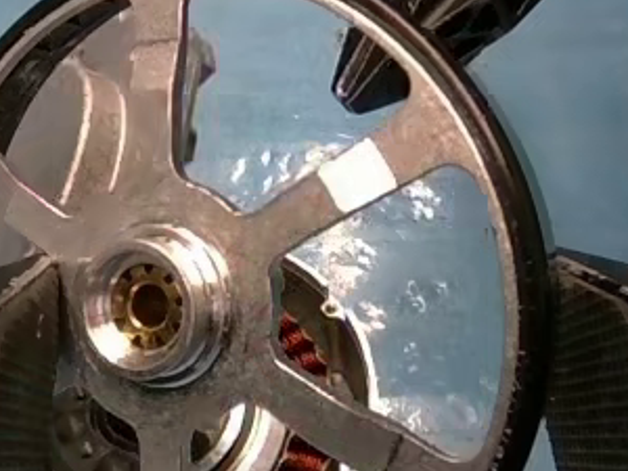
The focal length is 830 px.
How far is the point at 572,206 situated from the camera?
0.242m

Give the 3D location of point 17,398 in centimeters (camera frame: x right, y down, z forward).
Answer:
(-2.9, 1.6, 7.9)

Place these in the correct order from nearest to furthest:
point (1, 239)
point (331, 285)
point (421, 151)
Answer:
point (421, 151) → point (1, 239) → point (331, 285)

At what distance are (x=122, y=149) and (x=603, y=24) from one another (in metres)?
0.261

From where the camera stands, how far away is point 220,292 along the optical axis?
3.66 inches

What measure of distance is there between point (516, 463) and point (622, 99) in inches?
8.53

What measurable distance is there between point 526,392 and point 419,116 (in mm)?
31

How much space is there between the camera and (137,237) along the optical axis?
0.094 m

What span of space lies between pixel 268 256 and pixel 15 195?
0.034m

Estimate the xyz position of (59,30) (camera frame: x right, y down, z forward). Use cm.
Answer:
(-3.2, -2.6, 9.9)

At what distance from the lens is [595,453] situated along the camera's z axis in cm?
8.7

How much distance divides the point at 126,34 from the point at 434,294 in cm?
13.9

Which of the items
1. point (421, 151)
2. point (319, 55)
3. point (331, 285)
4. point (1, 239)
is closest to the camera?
point (421, 151)

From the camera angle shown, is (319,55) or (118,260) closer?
(118,260)

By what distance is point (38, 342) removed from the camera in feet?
0.283

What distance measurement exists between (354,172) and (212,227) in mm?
17

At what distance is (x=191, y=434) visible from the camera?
0.097 meters

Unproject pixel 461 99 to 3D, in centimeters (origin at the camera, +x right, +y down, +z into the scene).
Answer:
(1.5, -1.4, 8.6)

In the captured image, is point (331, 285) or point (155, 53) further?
point (331, 285)

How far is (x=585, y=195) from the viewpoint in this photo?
0.245 metres

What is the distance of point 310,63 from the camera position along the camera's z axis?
1.012ft

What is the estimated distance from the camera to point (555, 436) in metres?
0.094
